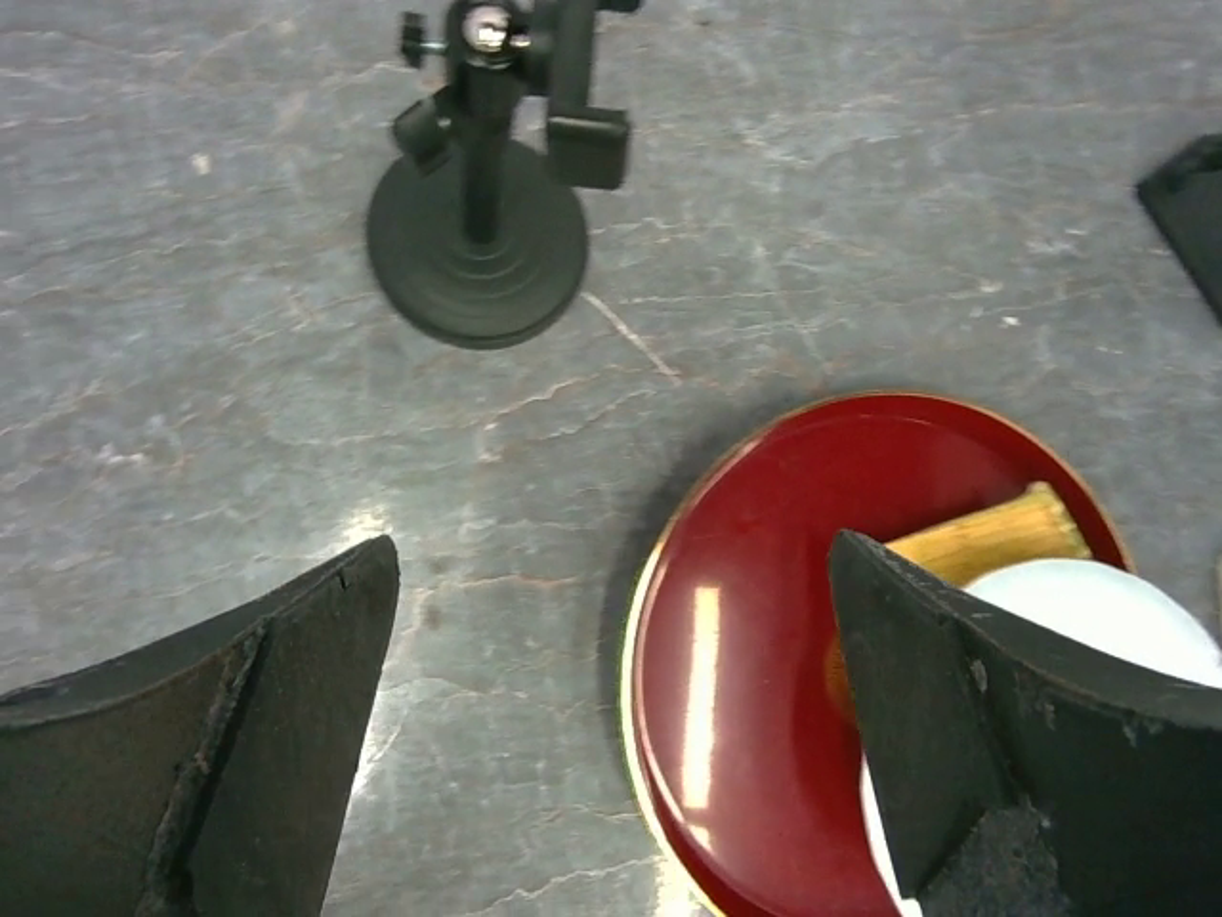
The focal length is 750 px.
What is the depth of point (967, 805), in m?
0.09
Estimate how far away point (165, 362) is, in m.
0.36
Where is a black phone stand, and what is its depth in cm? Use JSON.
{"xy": [478, 230], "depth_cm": 35.0}
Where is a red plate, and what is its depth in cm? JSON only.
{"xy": [745, 759], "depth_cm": 38.4}
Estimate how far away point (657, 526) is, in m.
0.39
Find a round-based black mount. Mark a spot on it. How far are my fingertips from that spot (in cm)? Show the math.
Where the fingertips would meet: pixel (613, 554), depth ~ 14.9 cm
Round-based black mount: pixel (482, 297), depth ~ 36.9 cm
Ahead = object depth - fingertip depth = 36.9 - 14.9 = 22.0 cm
Right of the fingertips ~ -6.7 cm
Down from the fingertips ~ -9.9 cm
Total distance = sqrt(ahead**2 + right**2 + down**2) = sqrt(22.0**2 + (-6.7)**2 + (-9.9)**2) = 25.0 cm
